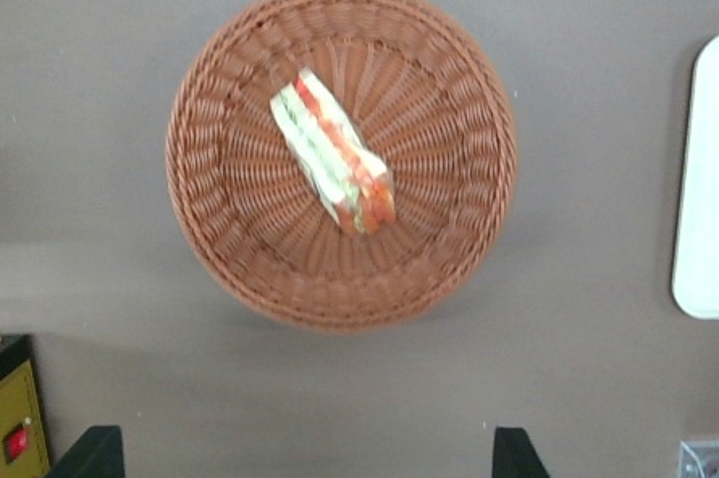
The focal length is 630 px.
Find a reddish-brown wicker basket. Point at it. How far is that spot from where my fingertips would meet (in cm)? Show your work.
Where the fingertips would meet: at (313, 437), depth ≈ 16.3 cm
Reddish-brown wicker basket: at (212, 228), depth ≈ 55.3 cm
Ahead = object depth − fingertip depth = 55.3 − 16.3 = 39.0 cm
Right of the fingertips ≈ -11.8 cm
Down from the fingertips ≈ -5.9 cm
Straight-line distance = √(ahead² + right² + down²) = √(39.0² + (-11.8)² + (-5.9)²) = 41.2 cm
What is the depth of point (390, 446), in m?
0.642
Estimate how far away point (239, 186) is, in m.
0.572
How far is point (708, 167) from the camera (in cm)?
57.9
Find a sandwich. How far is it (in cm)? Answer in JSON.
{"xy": [332, 152], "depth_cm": 47.0}
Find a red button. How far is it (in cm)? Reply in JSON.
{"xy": [13, 441], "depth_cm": 56.5}
